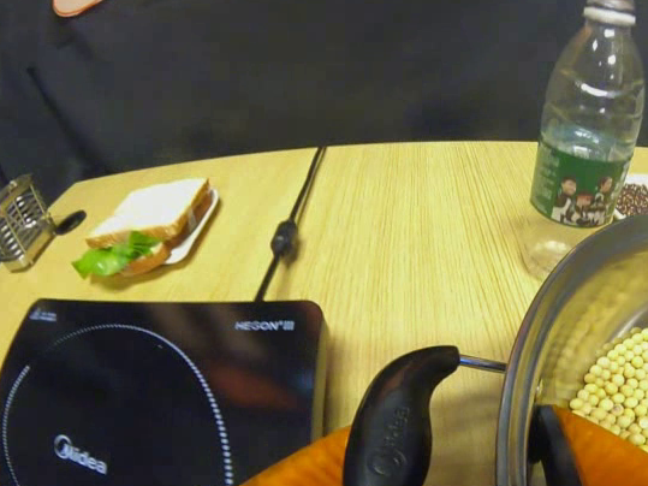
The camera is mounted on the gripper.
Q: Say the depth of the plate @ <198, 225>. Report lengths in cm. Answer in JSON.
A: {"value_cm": 37.1}
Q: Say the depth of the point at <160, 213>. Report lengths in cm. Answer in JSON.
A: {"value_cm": 34.5}
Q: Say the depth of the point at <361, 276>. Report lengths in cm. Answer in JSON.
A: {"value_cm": 28.0}
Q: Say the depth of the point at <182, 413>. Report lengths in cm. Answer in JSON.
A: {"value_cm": 15.7}
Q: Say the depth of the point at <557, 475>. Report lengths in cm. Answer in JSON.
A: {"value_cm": 7.3}
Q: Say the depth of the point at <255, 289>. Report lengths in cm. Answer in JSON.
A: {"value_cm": 28.9}
